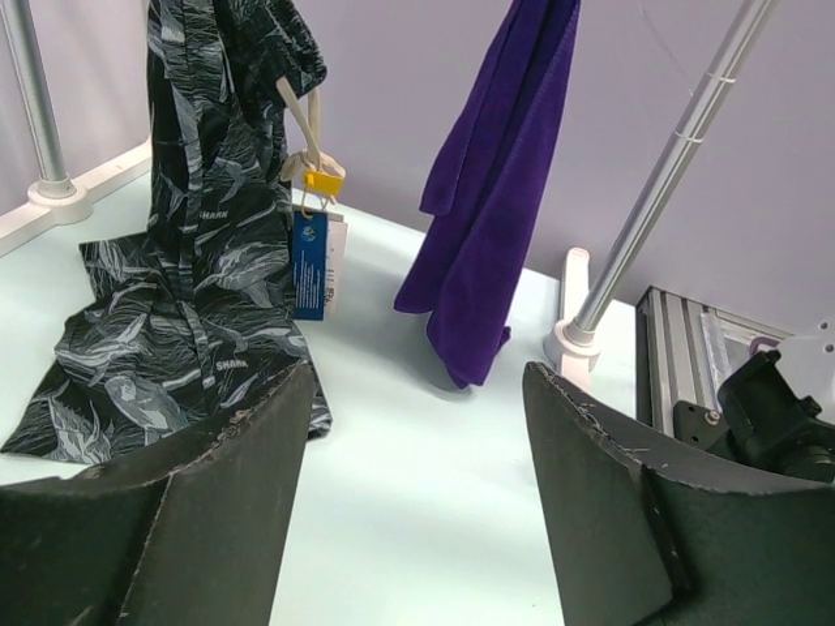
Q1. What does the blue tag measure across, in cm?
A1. Approximately 3.4 centimeters

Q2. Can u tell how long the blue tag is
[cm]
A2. Approximately 11.5 centimeters

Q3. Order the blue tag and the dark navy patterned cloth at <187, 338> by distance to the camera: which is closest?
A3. The dark navy patterned cloth

